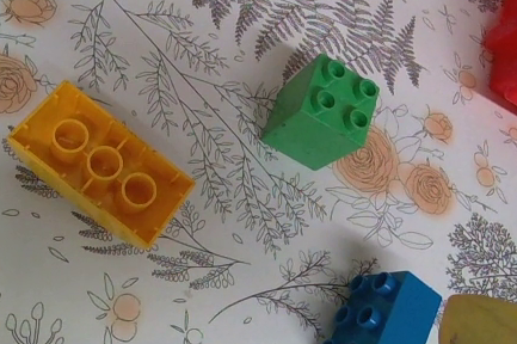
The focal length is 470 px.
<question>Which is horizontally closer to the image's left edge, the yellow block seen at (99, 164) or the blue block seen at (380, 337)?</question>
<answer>The yellow block.</answer>
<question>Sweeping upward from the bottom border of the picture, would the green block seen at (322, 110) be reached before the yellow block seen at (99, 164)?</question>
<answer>No.</answer>
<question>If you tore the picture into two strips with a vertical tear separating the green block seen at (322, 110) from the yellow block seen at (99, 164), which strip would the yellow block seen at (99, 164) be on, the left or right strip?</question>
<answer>Left.</answer>
